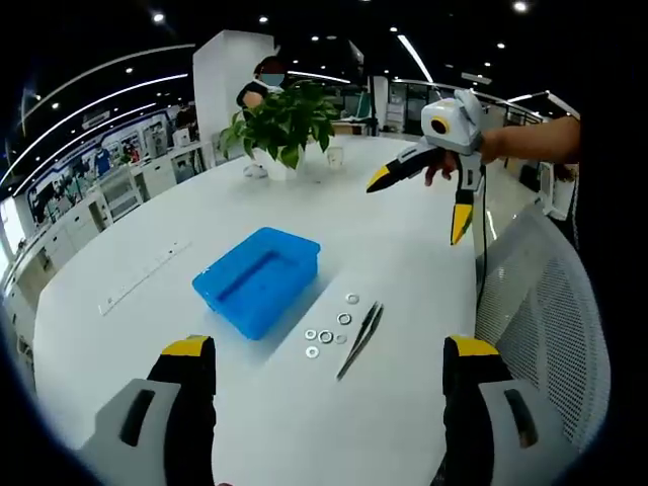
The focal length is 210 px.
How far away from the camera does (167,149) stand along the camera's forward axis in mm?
2466

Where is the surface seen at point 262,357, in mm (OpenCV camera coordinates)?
(-79, 137, 224)

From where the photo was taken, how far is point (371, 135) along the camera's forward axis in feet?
5.561

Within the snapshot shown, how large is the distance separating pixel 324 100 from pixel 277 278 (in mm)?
578

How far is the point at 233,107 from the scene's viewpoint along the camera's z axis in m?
2.342

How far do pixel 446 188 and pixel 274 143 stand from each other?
0.578m

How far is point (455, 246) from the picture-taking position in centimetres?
38.4

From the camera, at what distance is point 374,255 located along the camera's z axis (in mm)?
375

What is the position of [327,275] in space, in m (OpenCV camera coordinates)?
(-0.001, 0.049, 0.338)

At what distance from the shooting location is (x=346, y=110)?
206.98 inches

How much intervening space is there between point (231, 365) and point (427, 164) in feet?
1.287

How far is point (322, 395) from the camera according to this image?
0.616ft

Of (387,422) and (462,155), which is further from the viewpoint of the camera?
(462,155)

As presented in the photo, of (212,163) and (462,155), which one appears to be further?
(212,163)

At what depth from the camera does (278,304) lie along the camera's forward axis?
10.40 inches

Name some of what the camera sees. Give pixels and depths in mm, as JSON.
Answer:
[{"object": "blue plastic container", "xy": [258, 278], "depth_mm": 328}]

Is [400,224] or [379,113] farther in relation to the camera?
[379,113]

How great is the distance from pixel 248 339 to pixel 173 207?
2.058 feet
